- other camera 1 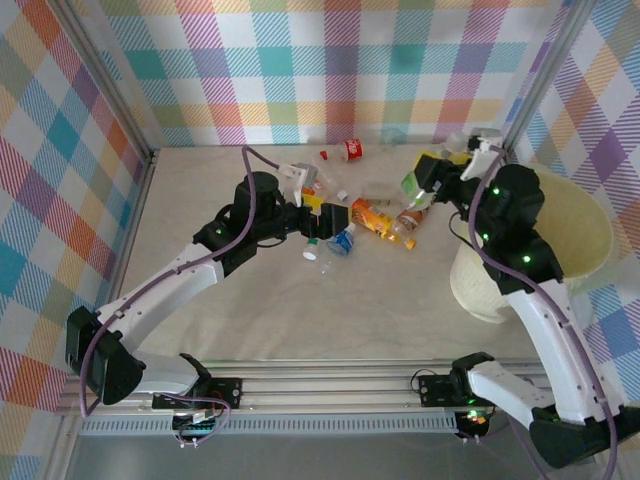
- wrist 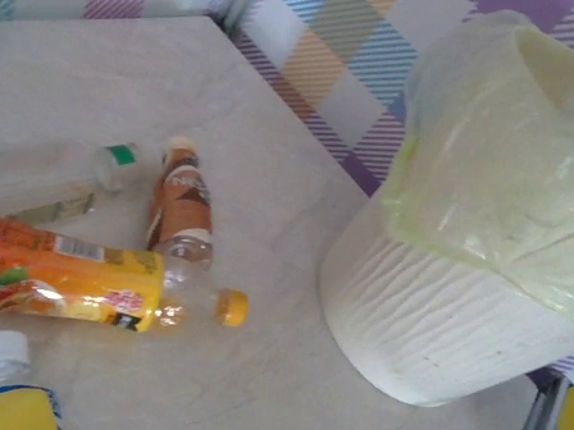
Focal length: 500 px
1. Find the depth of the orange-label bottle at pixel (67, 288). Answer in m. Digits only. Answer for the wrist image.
0.347
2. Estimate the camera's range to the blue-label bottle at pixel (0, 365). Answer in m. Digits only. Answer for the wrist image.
0.302
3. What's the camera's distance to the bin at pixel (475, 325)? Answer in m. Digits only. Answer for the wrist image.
0.381
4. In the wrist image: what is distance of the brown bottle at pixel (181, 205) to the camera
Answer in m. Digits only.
0.435
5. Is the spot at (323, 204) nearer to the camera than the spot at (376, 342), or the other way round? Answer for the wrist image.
spot at (376, 342)
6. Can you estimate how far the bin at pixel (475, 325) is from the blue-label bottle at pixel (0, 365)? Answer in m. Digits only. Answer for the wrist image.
0.327
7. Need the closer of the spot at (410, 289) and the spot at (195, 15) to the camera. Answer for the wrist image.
spot at (410, 289)
